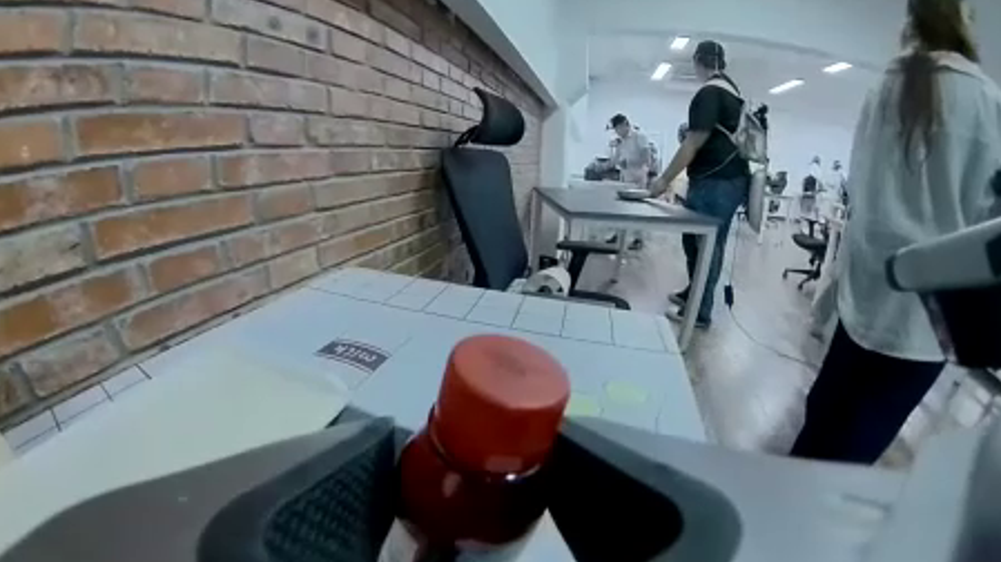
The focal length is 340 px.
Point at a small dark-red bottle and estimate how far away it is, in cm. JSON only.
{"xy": [471, 496], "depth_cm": 8.5}
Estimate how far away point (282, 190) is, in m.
0.526
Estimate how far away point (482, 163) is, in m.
1.122
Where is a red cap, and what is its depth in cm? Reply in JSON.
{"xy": [502, 400], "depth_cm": 8.1}
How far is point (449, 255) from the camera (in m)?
1.187
